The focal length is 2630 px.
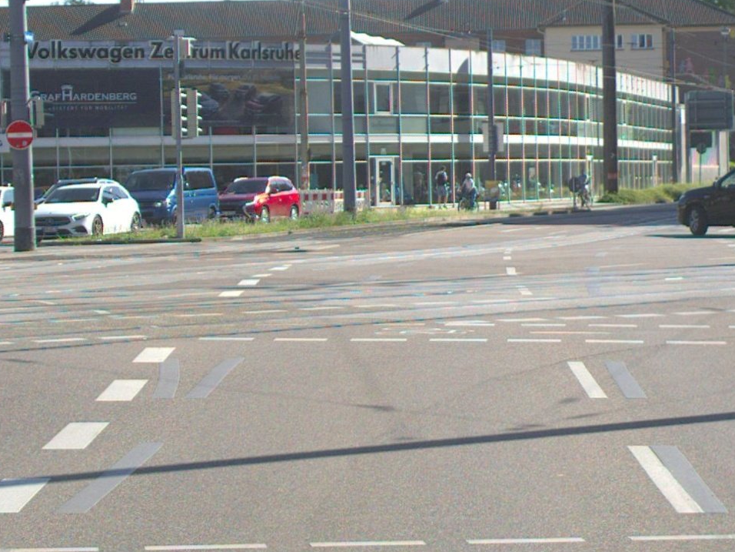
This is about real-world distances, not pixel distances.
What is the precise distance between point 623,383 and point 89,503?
739 cm

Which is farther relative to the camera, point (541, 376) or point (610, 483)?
point (541, 376)

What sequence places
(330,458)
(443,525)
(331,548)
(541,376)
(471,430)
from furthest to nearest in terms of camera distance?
(541,376) → (471,430) → (330,458) → (443,525) → (331,548)

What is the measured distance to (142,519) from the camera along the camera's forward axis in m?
12.3

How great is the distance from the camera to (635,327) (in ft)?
81.0

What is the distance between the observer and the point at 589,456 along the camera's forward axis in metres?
14.8

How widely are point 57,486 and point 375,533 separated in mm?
2511

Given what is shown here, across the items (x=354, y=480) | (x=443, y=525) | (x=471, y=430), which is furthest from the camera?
(x=471, y=430)

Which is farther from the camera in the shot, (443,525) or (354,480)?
(354,480)

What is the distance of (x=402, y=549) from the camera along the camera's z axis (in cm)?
1127

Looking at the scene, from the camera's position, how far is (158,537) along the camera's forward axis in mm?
11724

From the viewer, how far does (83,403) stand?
18135mm

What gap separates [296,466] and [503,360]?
23.2 ft

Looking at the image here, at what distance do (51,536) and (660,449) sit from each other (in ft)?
15.3

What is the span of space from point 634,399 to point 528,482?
4657 mm

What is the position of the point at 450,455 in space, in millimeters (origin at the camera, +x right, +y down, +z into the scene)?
(474, 1011, 14993)

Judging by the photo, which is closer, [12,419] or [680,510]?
[680,510]

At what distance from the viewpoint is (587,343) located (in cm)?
2290

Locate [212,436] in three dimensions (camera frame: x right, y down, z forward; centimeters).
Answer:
(-95, 97, 1611)

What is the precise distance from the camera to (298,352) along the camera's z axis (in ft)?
72.5

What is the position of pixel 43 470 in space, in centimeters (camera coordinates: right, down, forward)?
(-176, 104, 1435)

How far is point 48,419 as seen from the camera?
17220 mm

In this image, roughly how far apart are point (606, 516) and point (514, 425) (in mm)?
4328
